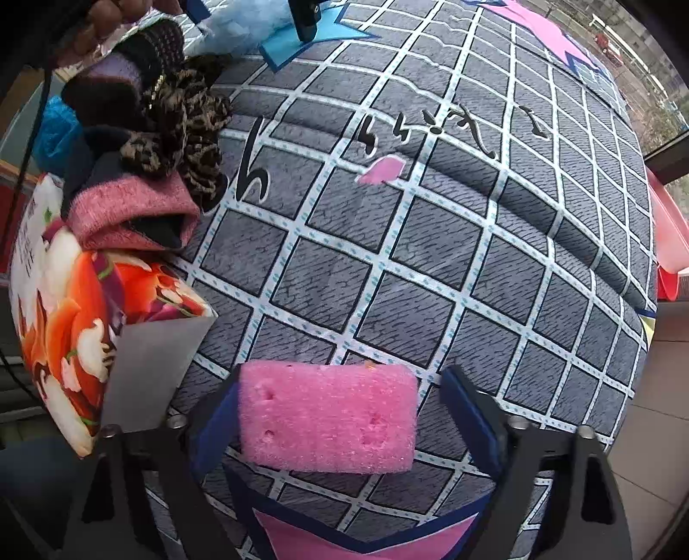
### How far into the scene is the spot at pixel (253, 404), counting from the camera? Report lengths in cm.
9.2 cm

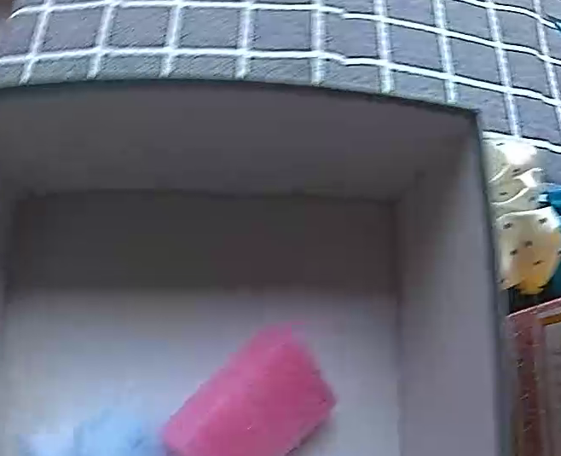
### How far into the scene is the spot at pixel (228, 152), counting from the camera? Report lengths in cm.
22.5 cm

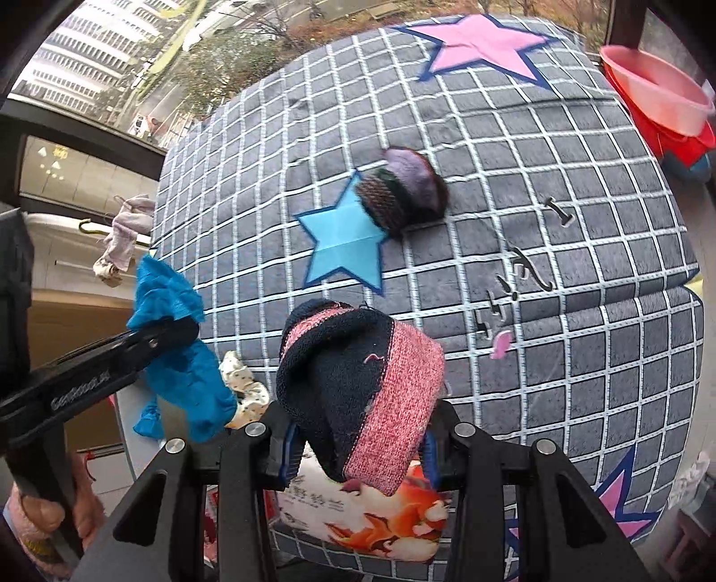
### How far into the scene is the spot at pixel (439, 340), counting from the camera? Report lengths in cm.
22.3 cm

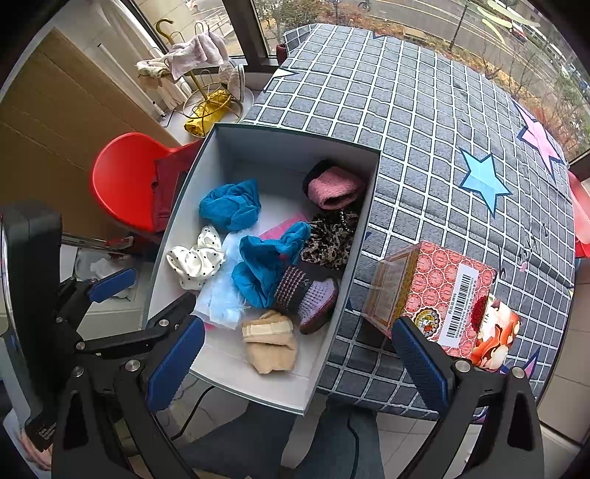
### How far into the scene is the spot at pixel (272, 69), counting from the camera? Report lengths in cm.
82.5 cm

